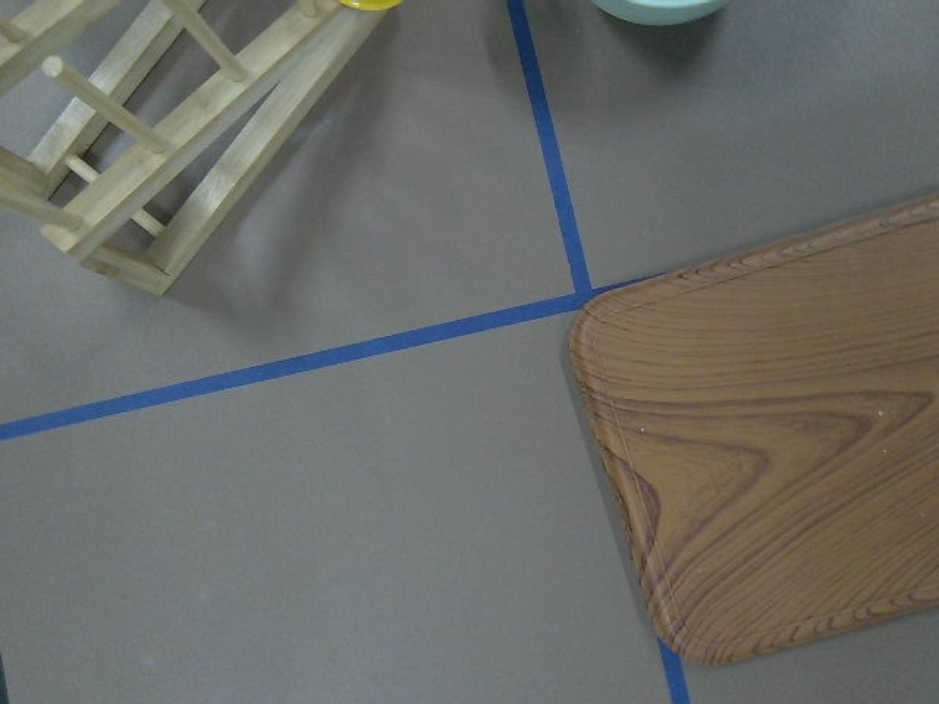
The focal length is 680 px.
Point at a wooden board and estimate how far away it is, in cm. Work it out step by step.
Location: (778, 471)
Edge pixels: (747, 254), (857, 628)
Span in pixels = √((857 − 747)² + (628 − 254)²) = 390 px
Actual span ≈ 21.4 cm
Depth = focal length × actual span / span in pixels = 680 × 21.4 / 390 = 37.3 cm
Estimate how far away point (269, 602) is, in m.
0.410
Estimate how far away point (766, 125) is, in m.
0.406
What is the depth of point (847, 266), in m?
0.385
